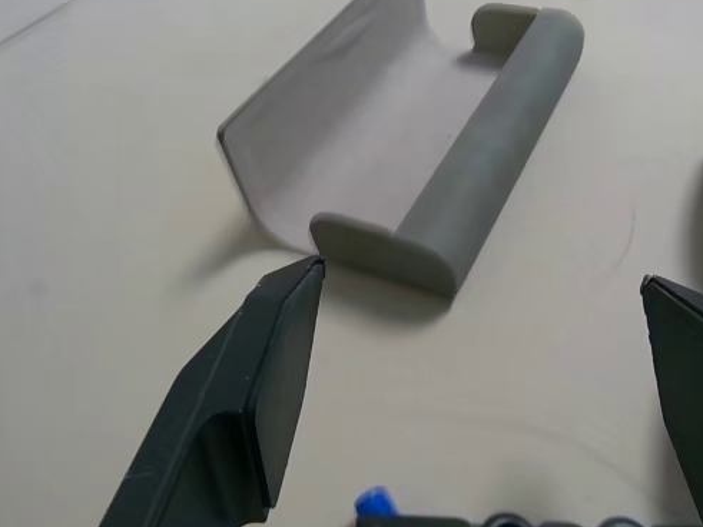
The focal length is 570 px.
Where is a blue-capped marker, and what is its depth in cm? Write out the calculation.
Position in the image: (374, 504)
Edge pixels: (355, 501), (393, 501)
Apparent span = 393 - 355 = 38 px
Actual span ≈ 1.0 cm
Depth = focal length · actual span / apparent span = 570 · 1.0 / 38 = 15.0 cm
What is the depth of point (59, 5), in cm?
44.5
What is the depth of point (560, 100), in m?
0.271
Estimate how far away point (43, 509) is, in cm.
17.3
